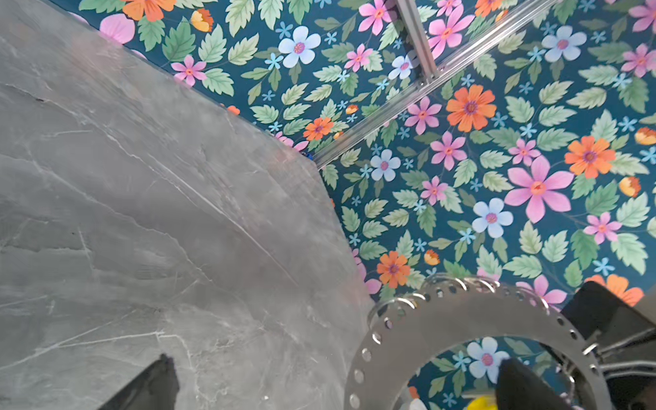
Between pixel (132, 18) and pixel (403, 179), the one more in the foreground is pixel (132, 18).
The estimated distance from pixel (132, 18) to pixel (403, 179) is 26.2 inches.
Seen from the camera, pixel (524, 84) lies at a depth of 30.8 inches.
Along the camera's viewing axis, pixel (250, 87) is 26.7 inches out.
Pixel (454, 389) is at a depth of 29.8 inches.
